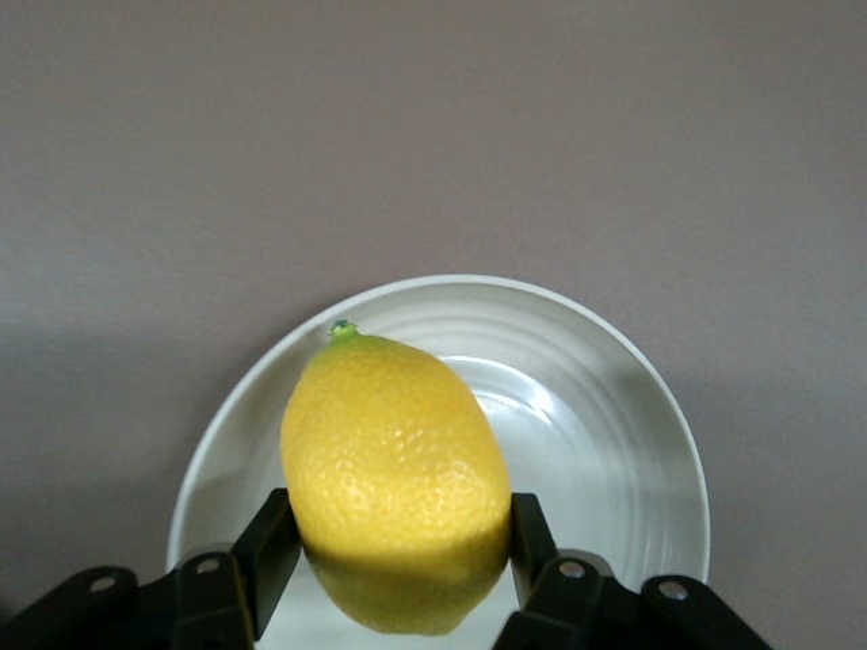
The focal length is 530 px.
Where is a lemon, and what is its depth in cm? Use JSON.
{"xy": [392, 474], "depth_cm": 11.6}
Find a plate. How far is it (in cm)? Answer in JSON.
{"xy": [610, 420], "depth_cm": 20.6}
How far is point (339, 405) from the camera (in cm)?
12.5
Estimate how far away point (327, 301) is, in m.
0.202
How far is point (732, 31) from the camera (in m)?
0.244
